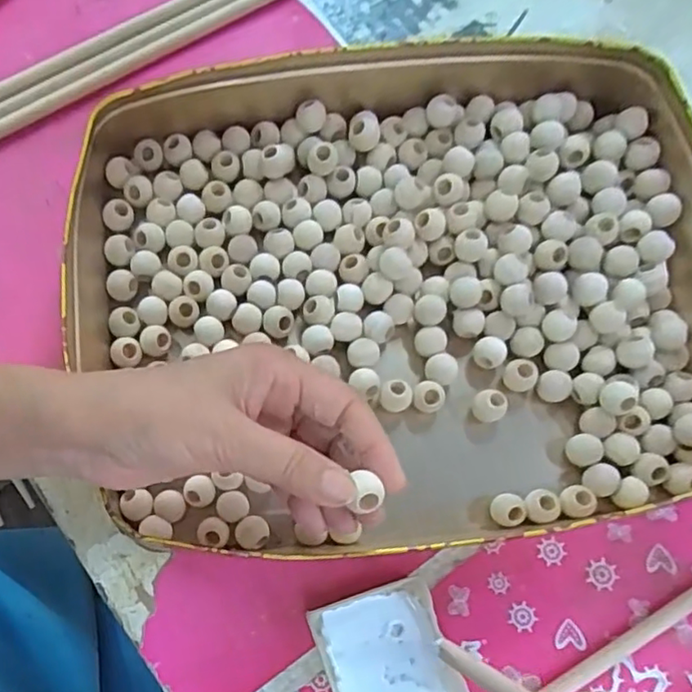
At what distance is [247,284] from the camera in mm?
390

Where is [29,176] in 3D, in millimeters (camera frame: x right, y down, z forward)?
(-220, -115, 414)

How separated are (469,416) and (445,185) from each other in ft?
0.467

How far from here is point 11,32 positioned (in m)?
0.457

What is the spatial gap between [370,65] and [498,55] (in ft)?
0.253

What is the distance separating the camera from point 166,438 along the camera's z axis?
0.808ft

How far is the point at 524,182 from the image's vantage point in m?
0.424

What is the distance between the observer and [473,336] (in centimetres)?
40.2

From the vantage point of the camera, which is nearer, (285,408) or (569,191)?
(285,408)

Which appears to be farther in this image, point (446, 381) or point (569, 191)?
point (569, 191)

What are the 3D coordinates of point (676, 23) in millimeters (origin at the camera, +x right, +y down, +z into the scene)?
(224, -219, 526)

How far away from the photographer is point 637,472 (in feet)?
1.257

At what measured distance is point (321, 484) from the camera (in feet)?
0.865

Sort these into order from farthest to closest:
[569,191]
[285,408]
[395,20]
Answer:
[395,20]
[569,191]
[285,408]

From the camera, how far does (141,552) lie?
34.0cm

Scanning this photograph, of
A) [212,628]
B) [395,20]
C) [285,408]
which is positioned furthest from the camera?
[395,20]

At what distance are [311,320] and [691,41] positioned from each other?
349 mm

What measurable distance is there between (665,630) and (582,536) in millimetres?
67

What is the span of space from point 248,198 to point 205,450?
0.712ft

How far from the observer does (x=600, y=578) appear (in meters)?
0.378

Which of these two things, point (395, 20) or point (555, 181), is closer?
point (555, 181)

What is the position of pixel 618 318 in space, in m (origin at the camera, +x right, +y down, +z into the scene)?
(0.155, -0.011, 0.400)

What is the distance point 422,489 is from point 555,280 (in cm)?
14.6
